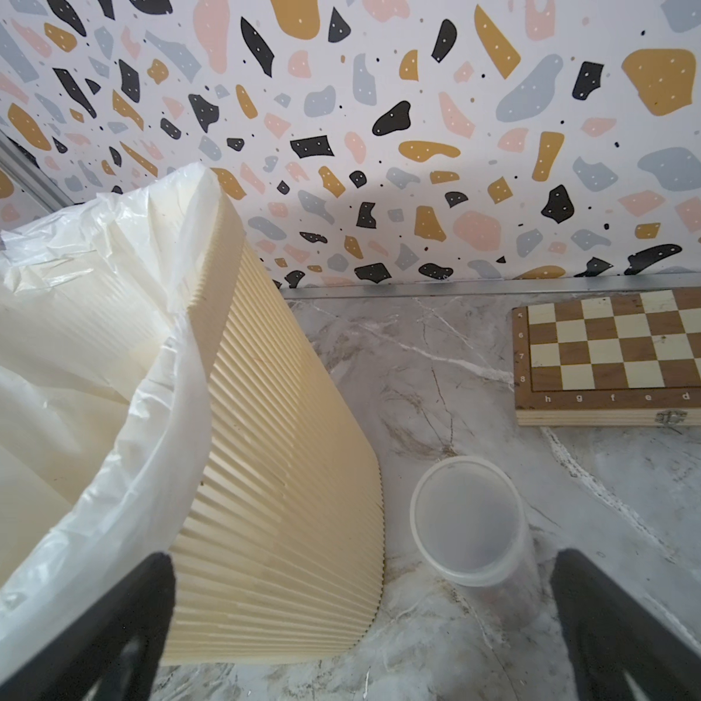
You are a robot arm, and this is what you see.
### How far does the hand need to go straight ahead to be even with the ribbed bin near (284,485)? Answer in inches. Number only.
3.7

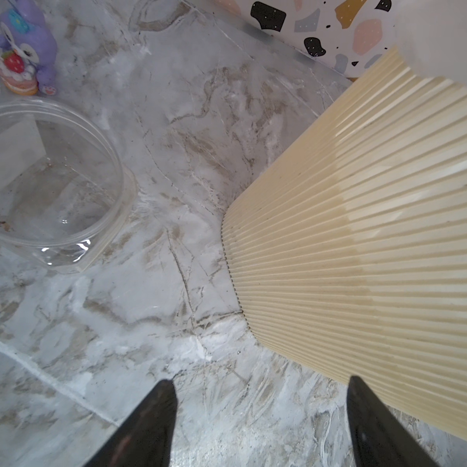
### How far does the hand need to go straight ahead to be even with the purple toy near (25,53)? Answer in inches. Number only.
7.6

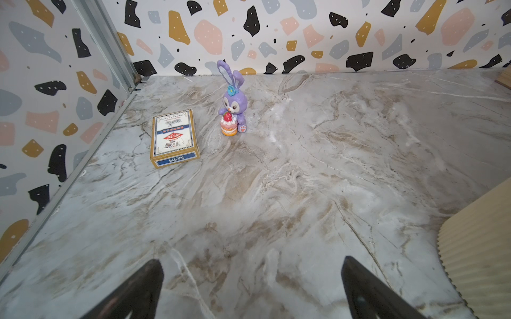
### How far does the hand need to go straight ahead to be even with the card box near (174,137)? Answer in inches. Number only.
6.9

